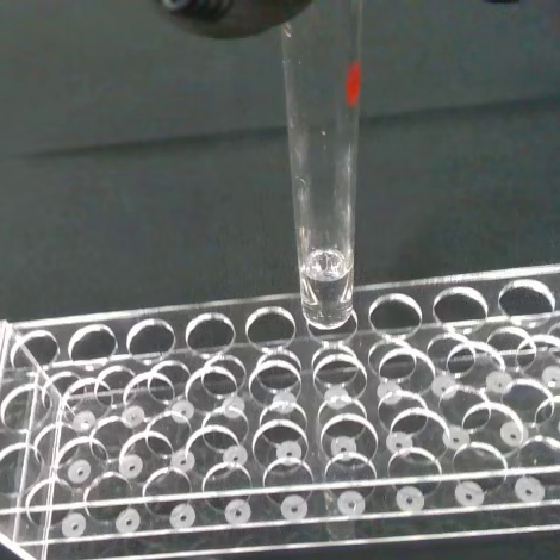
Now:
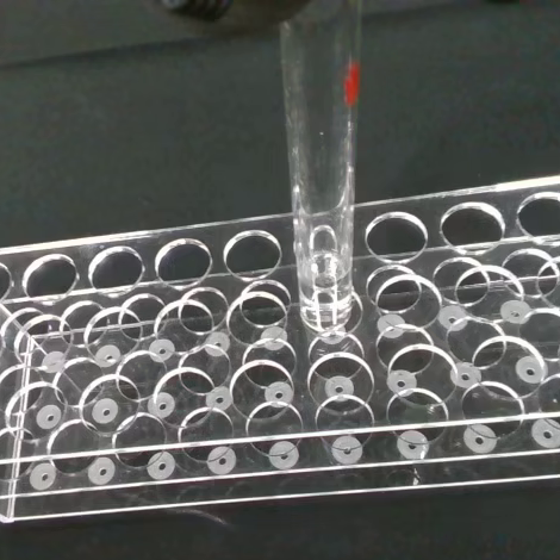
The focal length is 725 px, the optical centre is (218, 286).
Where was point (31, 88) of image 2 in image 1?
[64, 174]
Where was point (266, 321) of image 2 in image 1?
[279, 386]
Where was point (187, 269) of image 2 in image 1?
[206, 339]
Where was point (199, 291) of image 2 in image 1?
[220, 359]
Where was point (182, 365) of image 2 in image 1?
[206, 424]
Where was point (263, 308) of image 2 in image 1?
[275, 374]
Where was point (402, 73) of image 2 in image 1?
[395, 169]
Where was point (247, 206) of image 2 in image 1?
[259, 283]
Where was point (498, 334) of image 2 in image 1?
[484, 401]
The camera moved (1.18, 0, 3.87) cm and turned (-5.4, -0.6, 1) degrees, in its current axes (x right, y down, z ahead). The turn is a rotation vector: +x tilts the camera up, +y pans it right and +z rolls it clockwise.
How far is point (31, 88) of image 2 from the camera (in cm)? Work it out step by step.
Match in image 1: (64, 174)
Lens distortion: small
With the camera's turn undone = (64, 174) rotated by (5.4, 0.6, -1) degrees = (66, 106)
Shift in x = 66 − 31 = 35 px
Pixels from centre = 66 − 218 = -152 px
Depth = (focal length × move right − pixels from centre × move ahead) / shift = (725 × 1.18 − (-152) × 3.87) / 35 = (855.5 − (-588.24)) / 35 = 1443.74 / 35 = 41.2 cm
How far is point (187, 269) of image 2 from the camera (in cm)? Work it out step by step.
Match in image 1: (206, 339)
Lens distortion: small
With the camera's turn undone = (206, 339) rotated by (5.4, 0.6, -1) degrees = (214, 271)
Shift in x = 214 − 187 = 27 px
Pixels from centre = 214 − 218 = -4 px
Depth = (focal length × move right − pixels from centre × move ahead) / shift = (725 × 1.18 − (-4) × 3.87) / 27 = (855.5 − (-15.48)) / 27 = 870.98 / 27 = 32.3 cm
